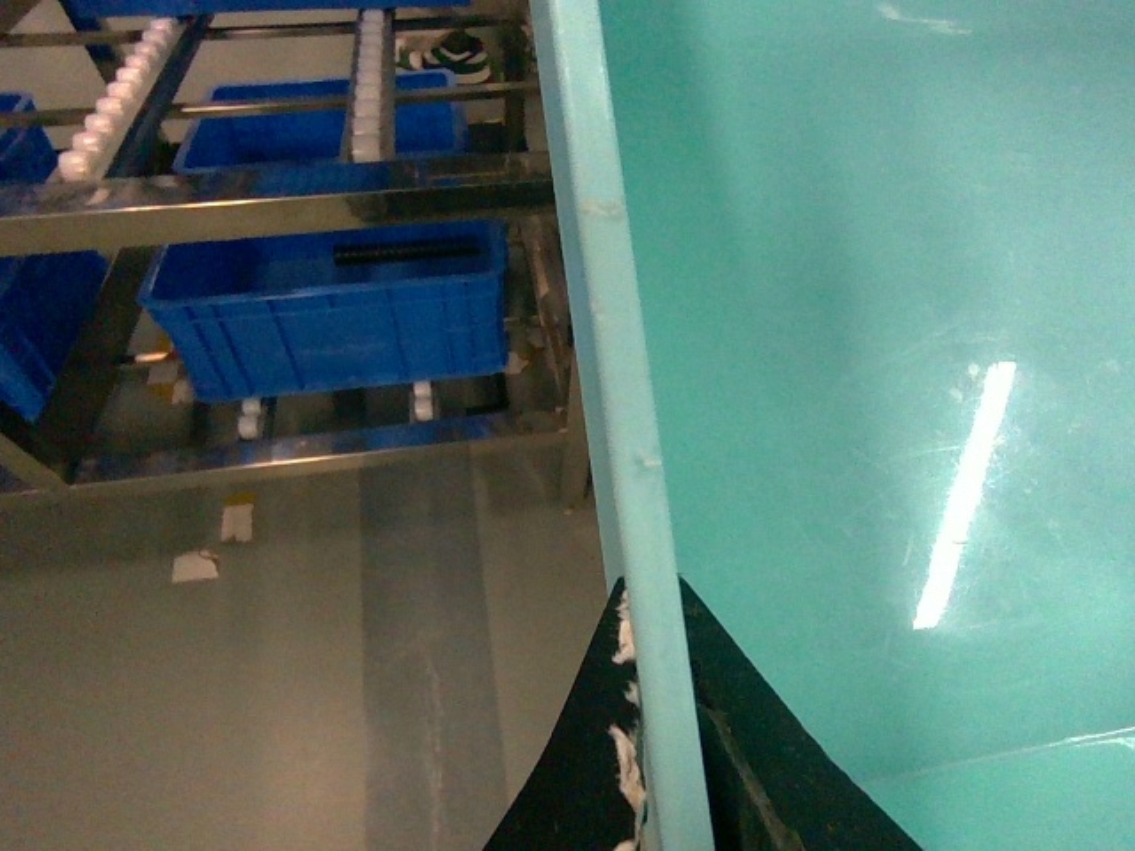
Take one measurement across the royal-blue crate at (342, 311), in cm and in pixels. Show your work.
Actual span ~ 39.2 cm
Edge pixels: (162, 326), (502, 298)
Apparent span = sqrt((502 - 162)**2 + (326 - 298)**2) = 341 px
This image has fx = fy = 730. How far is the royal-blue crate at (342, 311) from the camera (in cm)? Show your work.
Depth = focal length * actual span / apparent span = 730 * 39.2 / 341 = 83.9 cm
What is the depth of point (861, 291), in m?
0.170
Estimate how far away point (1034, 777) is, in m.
0.159
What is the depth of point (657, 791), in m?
0.067
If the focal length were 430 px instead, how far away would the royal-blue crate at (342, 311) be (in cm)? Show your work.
Depth = focal length * actual span / apparent span = 430 * 39.2 / 341 = 49.4 cm
